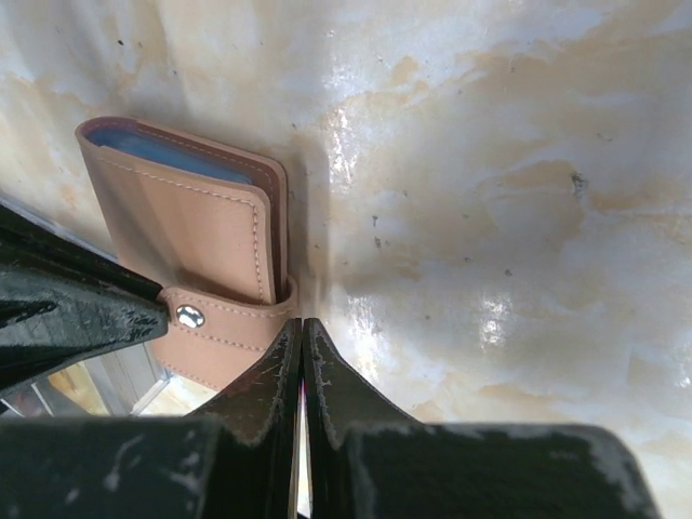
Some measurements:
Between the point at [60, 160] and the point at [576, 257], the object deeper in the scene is the point at [60, 160].
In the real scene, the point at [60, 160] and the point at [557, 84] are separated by 19.3 centimetres, point to point.
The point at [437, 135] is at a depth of 10.5 centimetres.
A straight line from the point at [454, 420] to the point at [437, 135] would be 9.9 centimetres long.
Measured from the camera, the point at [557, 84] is 8.8 centimetres away.
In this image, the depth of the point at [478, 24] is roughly 8.9 centimetres.
